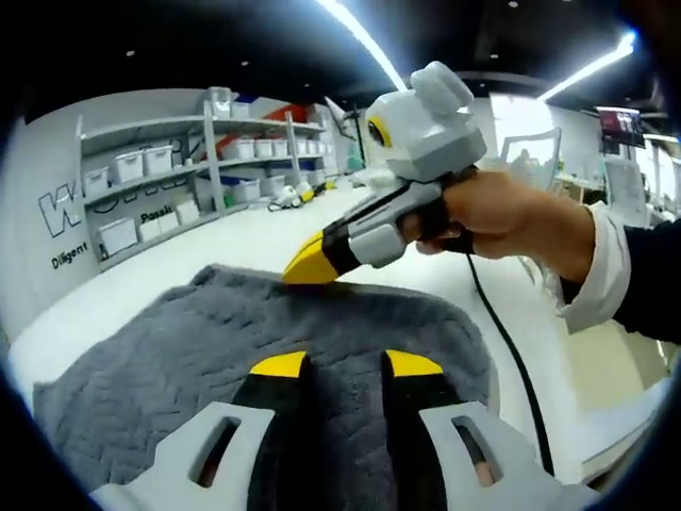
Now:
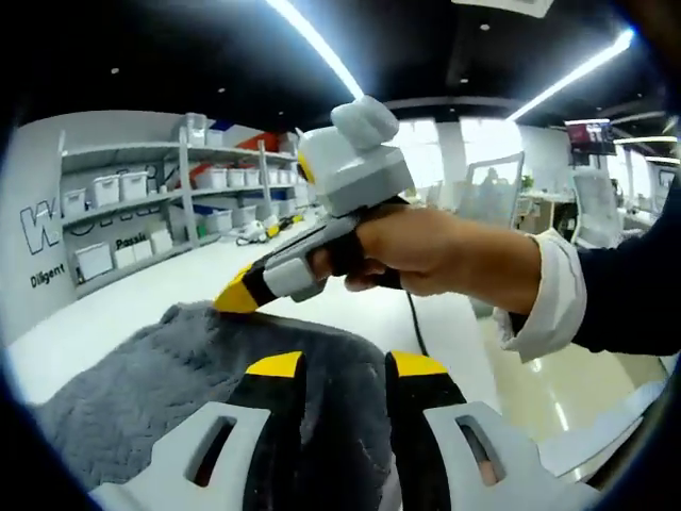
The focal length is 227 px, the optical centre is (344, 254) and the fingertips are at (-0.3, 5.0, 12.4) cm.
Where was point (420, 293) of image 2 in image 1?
[493, 256]
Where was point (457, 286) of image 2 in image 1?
[526, 250]
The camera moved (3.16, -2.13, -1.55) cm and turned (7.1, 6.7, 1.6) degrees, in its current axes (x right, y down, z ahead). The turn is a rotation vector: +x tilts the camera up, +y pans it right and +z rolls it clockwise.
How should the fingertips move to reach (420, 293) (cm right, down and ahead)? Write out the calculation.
In image 1: (493, 256)
Lens distortion: too large to triangulate
Depth ≈ 15.6 cm
Right of the camera ≈ 5.5 cm
Down from the camera ≈ 2.8 cm
Offset = (right, down, depth) - fingertips = (5.5, 2.8, 15.6) - (-0.3, 5.0, 12.4) = (5.8, -2.2, 3.2) cm
Would closing now pinch that exact spot? no
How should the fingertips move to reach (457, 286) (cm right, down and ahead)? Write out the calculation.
In image 1: (526, 250)
Lens distortion: too large to triangulate
Depth ≈ 13.9 cm
Right of the camera ≈ 7.6 cm
Down from the camera ≈ 2.2 cm
Offset = (right, down, depth) - fingertips = (7.6, 2.2, 13.9) - (-0.3, 5.0, 12.4) = (7.9, -2.8, 1.5) cm
Would closing now pinch that exact spot? no
